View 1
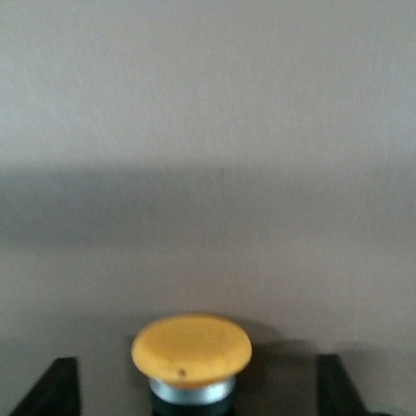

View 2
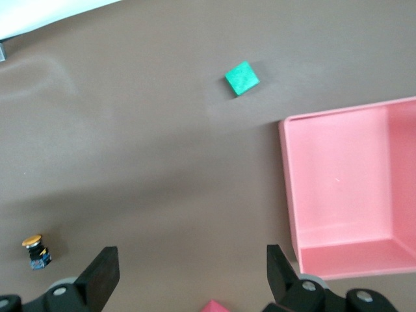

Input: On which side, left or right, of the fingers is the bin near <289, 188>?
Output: right
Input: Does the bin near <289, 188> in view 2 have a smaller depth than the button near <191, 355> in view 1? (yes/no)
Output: no
